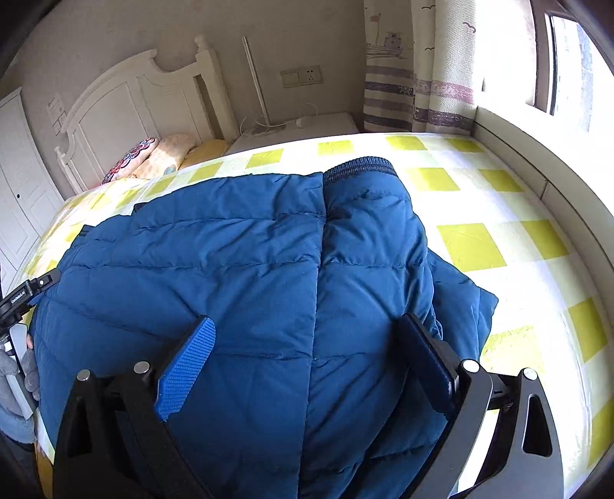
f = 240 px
<question>What's the distance from my viewpoint to the collar @ (359, 167)? Measure in centimetres. Number only.</question>
<answer>17.1</answer>
<question>What's the distance between the checked bedspread @ (480, 230) and the blue puffer jacket @ (250, 269)? Measure in centimetres. Number only.</question>
<answer>20.6</answer>
<question>Checking: how far is the blue puffer jacket @ (250, 269) from my camera right now? Measure in centimetres. Number only.</question>
<answer>12.7</answer>
